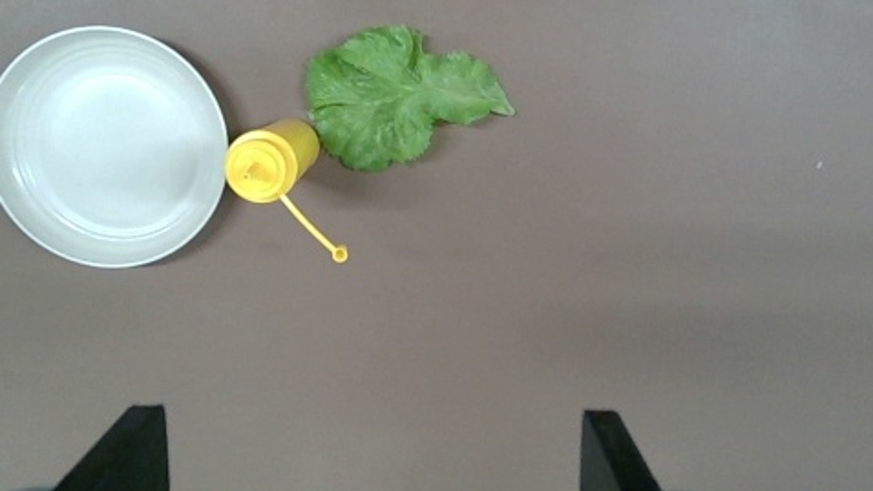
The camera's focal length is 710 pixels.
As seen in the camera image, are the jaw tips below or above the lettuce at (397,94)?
Below
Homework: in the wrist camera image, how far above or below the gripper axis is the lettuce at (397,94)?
Up: 72 mm
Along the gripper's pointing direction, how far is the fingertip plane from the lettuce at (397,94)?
433 mm
